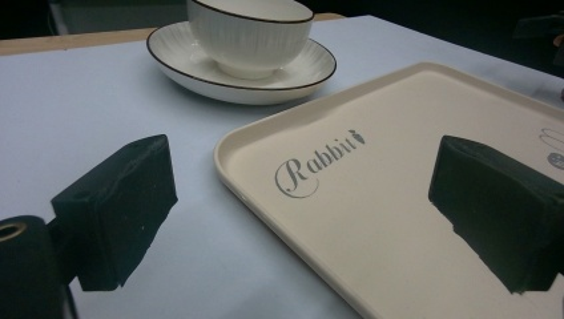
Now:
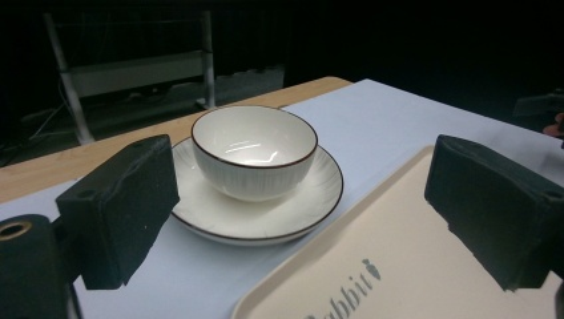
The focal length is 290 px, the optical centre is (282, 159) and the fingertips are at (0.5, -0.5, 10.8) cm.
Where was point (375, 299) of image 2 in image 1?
[358, 155]
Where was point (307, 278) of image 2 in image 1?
[294, 135]
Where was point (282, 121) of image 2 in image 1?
[280, 3]
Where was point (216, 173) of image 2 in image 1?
[209, 28]
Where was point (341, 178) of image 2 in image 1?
[333, 59]
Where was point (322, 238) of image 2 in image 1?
[311, 108]
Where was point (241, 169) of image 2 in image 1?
[235, 20]
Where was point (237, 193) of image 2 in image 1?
[231, 56]
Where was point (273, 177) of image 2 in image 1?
[267, 33]
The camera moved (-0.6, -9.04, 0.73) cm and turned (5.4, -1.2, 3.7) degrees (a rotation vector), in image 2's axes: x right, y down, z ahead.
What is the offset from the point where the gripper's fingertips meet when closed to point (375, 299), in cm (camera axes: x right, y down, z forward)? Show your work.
Match in image 1: (358, 155)
Lens distortion: small
Corrected for the turn = (358, 155) rotated by (-5.4, 1.2, -3.7) degrees = (365, 177)
Disparity in y = 177 - 299 = -122 px
Pixels from centre = 177 - 159 = 18 px
Depth = (focal length × move down - pixels from centre × move ahead) / disparity = (290 × (-9.04) - 18 × 0.73) / (-122) = (-2621.6 - 13.14) / (-122) = -2634.74 / (-122) = 21.6 cm
Right of the camera = (x - centre x) × depth / focal length = (375 - 282) × 21.6 / 290 = 6.9 cm
Down from the camera = (y - centre y) × depth / focal length = (299 - 159) × 21.6 / 290 = 10.4 cm
Offset = (right, down, depth) - fingertips = (6.9, 10.4, 21.6) - (0.5, -0.5, 10.8) = (6.4, 10.9, 10.8) cm
Between the fingers? no
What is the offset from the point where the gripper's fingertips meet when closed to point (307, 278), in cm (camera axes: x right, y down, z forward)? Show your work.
Match in image 1: (294, 135)
Lens distortion: small
Corrected for the turn = (294, 135) rotated by (-5.4, 1.2, -3.7) degrees = (299, 161)
Disparity in y = 161 - 278 = -117 px
Pixels from centre = 161 - 159 = 2 px
Depth = (focal length × move down - pixels from centre × move ahead) / disparity = (290 × (-9.04) - 2 × 0.73) / (-117) = (-2621.6 - 1.46) / (-117) = -2623.06 / (-117) = 22.4 cm
Right of the camera = (x - centre x) × depth / focal length = (307 - 282) × 22.4 / 290 = 1.9 cm
Down from the camera = (y - centre y) × depth / focal length = (278 - 159) × 22.4 / 290 = 9.2 cm
Offset = (right, down, depth) - fingertips = (1.9, 9.2, 22.4) - (0.5, -0.5, 10.8) = (1.4, 9.7, 11.6) cm
Between the fingers? no
